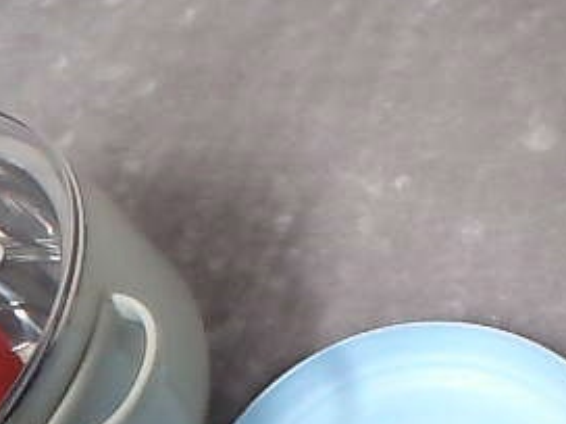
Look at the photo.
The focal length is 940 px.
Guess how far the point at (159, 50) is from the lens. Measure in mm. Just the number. 663
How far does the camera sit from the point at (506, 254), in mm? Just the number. 455
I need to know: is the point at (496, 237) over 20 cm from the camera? Yes
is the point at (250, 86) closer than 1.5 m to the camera Yes
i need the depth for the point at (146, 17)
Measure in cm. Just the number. 69.1
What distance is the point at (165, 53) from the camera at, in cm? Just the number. 65.9
